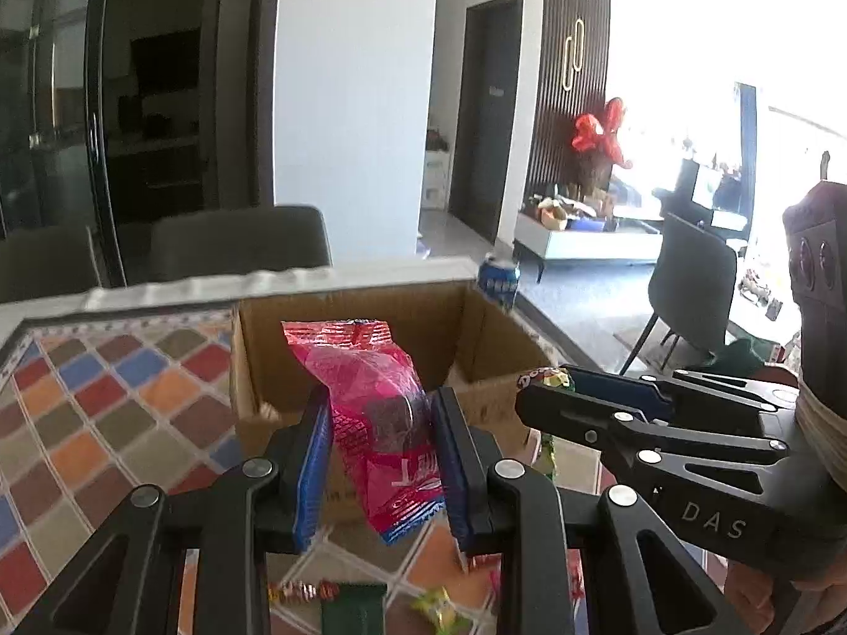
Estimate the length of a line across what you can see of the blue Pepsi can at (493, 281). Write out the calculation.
Actual size ≈ 6.1 cm
Edge pixels: (477, 277), (517, 287)
Size in the image = √((517 − 477)² + (287 − 277)²) = 41 px
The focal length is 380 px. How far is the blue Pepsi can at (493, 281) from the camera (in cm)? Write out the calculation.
Distance from the camera = focal length × actual size / size in the image = 380 × 6.1 / 41 = 56.5 cm
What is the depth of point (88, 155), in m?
1.108
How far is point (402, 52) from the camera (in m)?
1.219
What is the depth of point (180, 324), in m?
0.542
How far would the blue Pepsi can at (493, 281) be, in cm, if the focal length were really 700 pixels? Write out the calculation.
Distance from the camera = focal length × actual size / size in the image = 700 × 6.1 / 41 = 104.1 cm
